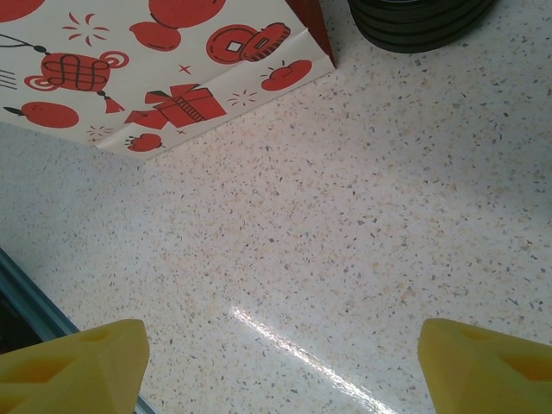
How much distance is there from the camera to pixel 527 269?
18.4 cm

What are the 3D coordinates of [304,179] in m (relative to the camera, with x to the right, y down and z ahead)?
(0.021, -0.023, 0.256)

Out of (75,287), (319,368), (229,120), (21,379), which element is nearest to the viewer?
(21,379)

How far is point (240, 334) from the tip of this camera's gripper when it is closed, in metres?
0.189

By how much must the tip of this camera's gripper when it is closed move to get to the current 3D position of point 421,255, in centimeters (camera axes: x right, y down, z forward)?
(8.9, -0.6, 11.8)

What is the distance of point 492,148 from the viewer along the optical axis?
0.651ft

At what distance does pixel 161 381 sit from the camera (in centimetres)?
30.3

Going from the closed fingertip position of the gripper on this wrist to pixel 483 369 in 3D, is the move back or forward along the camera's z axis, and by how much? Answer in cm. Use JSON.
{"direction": "back", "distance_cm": 2.7}

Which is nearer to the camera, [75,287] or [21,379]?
[21,379]

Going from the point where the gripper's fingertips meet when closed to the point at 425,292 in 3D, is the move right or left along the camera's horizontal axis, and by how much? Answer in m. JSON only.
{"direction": "right", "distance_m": 0.090}

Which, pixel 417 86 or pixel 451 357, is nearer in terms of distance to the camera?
pixel 451 357

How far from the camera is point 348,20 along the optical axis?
9.93 inches

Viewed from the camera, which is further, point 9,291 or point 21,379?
point 9,291

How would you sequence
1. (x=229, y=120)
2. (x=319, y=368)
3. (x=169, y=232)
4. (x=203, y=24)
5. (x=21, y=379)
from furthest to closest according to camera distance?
(x=169, y=232) → (x=229, y=120) → (x=319, y=368) → (x=203, y=24) → (x=21, y=379)

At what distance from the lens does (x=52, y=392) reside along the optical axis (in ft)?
0.190

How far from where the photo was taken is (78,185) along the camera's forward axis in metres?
0.397

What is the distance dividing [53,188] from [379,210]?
403mm

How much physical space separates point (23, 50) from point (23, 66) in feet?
0.044

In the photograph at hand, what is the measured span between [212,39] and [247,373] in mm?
237

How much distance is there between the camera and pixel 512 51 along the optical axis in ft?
0.651

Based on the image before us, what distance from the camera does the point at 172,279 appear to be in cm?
30.9

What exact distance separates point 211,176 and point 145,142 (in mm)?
67

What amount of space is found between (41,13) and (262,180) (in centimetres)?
16.7

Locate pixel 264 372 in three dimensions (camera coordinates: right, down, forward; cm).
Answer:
(-1.0, 12.2, 25.4)

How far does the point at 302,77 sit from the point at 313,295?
0.528 feet

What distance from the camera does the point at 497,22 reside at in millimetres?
204

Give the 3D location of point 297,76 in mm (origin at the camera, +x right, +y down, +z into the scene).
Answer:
(15, -99, 248)
